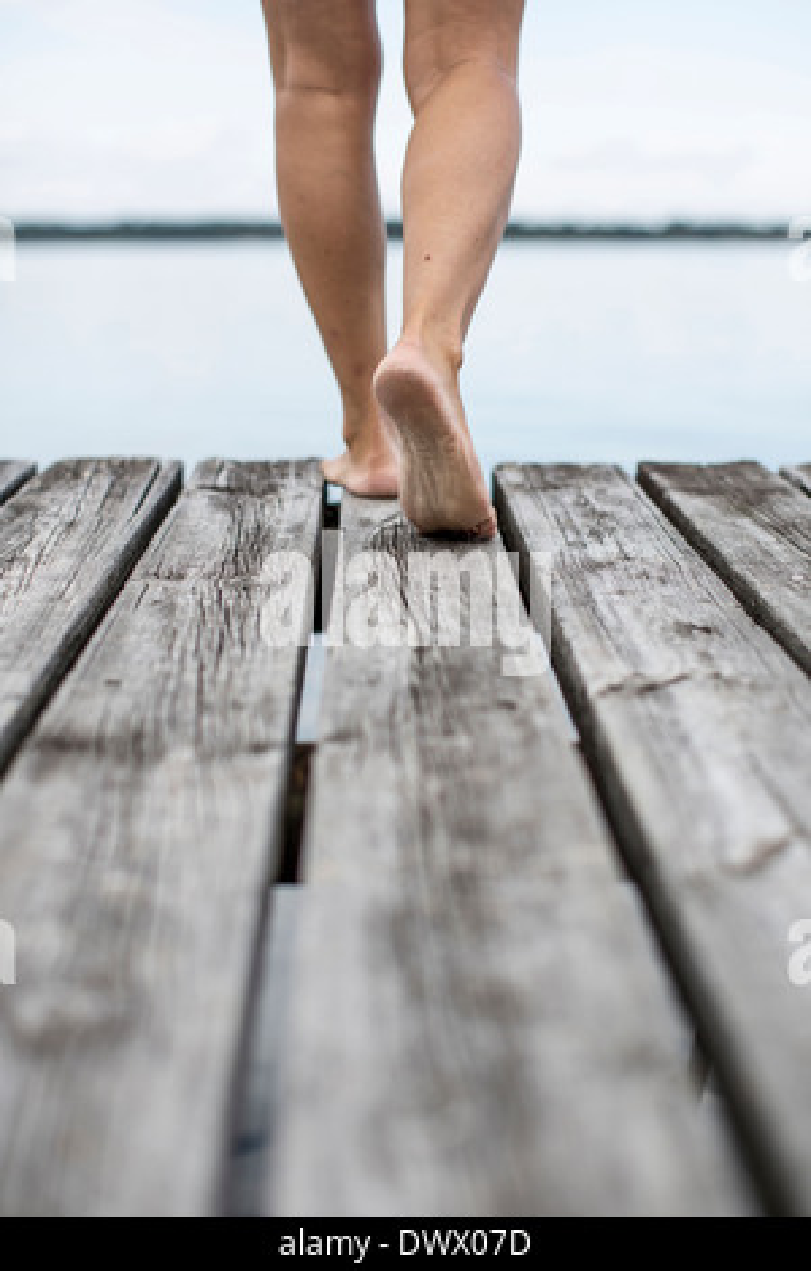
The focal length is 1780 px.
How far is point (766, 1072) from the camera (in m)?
0.765
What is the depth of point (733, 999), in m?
0.794
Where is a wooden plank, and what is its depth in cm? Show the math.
Location: (469, 953)
Endpoints: (366, 504), (528, 1212)
Size in pixels = √((528 − 366)² + (1212 − 504)²) = 726 px
Real size ≈ 33.0 cm
Depth = focal length × real size ÷ size in pixels = 1780 × 33.0 ÷ 726 = 80.9 cm
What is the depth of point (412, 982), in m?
0.806
